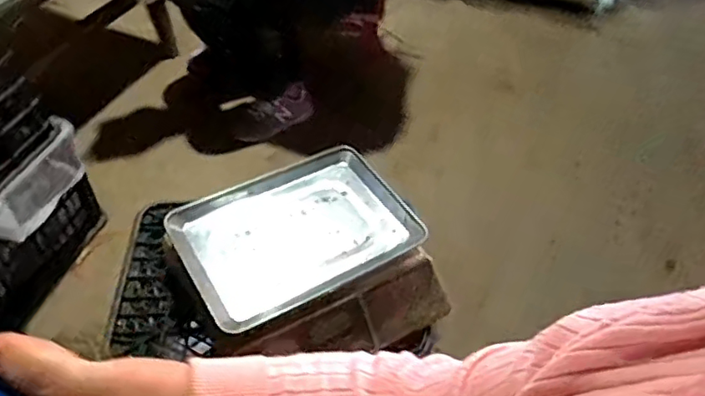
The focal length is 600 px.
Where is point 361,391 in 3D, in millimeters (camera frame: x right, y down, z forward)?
(6, 133, 412)

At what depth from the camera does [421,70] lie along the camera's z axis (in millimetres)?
1761

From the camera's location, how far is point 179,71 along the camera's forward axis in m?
1.75

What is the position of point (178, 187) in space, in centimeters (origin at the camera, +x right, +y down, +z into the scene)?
(-42.0, -2.5, 144.4)

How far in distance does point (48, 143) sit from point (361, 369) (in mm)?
959

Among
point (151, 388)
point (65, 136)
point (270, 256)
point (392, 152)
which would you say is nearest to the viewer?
point (151, 388)

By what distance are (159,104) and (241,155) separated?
411 mm

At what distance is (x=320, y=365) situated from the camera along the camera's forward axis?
1.400 ft

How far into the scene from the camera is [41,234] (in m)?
1.16

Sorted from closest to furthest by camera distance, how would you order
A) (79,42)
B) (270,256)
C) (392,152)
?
(270,256), (392,152), (79,42)

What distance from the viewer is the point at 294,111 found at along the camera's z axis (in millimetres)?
1543

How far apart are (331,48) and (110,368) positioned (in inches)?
52.05

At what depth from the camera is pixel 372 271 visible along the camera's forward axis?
33.02 inches

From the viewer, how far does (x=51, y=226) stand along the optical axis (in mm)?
1179

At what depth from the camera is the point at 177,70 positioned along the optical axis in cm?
175.0

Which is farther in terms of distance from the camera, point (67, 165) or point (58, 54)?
point (58, 54)

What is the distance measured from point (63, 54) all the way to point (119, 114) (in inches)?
11.36

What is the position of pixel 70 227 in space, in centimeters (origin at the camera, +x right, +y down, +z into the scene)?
(-58.2, 6.1, 123.6)

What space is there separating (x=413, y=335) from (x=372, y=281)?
125 millimetres

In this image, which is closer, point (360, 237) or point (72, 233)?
point (360, 237)

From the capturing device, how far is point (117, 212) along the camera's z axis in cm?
135.5

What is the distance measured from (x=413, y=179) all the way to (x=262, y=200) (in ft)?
2.17

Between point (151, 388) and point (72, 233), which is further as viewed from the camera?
point (72, 233)
